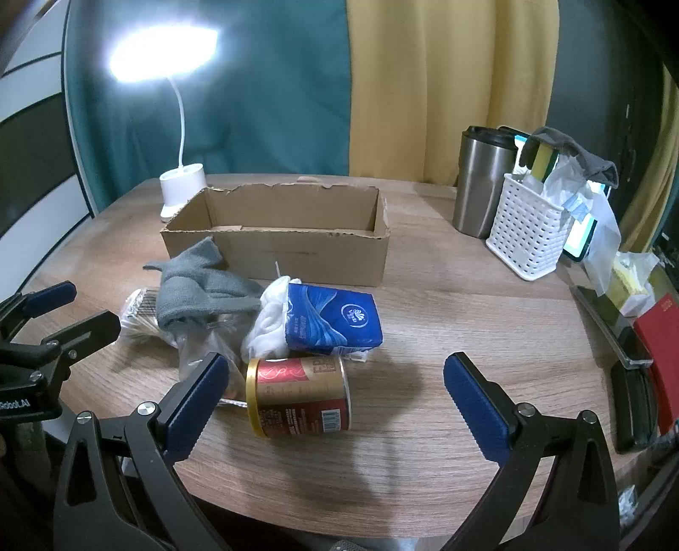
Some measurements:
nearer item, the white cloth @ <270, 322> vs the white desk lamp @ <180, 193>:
The white cloth
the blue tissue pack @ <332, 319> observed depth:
195 millimetres
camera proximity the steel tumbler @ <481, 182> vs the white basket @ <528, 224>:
The white basket
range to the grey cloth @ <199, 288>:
201 millimetres
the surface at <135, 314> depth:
203 millimetres
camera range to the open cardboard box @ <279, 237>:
240 millimetres
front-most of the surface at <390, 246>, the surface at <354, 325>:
The surface at <354, 325>
